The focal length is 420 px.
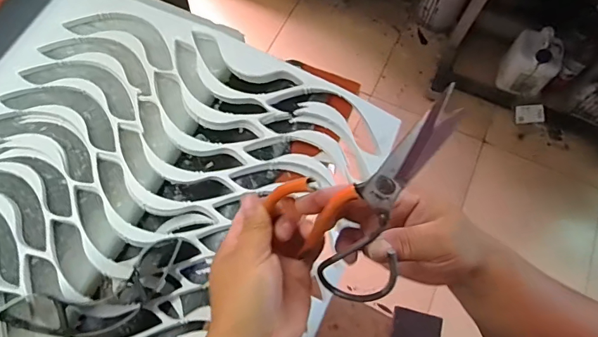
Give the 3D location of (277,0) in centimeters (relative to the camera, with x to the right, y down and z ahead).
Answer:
(-10.7, -84.9, 213.4)

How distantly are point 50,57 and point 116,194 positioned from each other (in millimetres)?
225

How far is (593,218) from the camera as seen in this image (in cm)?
162.1

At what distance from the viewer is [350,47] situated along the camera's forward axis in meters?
1.90

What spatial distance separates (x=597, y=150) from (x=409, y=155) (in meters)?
1.88

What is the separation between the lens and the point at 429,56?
6.341 ft

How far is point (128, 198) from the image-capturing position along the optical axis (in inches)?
20.59

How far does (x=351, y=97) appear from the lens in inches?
23.50

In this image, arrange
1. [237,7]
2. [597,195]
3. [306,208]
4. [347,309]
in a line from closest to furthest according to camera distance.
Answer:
[306,208] < [347,309] < [597,195] < [237,7]

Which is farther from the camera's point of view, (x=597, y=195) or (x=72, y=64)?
(x=597, y=195)

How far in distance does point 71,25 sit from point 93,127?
0.17m

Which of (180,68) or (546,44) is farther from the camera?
(546,44)

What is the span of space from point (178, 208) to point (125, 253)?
0.09 meters

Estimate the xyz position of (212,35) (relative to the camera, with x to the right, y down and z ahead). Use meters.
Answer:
(-0.123, -0.188, 0.601)

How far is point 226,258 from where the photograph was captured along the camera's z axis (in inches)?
12.17

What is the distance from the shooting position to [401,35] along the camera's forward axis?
1.97m

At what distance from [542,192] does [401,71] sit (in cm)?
74.6

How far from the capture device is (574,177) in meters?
1.65

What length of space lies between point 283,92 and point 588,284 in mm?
1583

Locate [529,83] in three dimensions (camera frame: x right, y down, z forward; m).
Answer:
(0.926, -0.342, 1.696)

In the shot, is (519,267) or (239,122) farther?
(239,122)

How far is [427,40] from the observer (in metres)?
1.96

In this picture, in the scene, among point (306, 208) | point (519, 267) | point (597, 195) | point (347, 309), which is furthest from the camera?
point (597, 195)
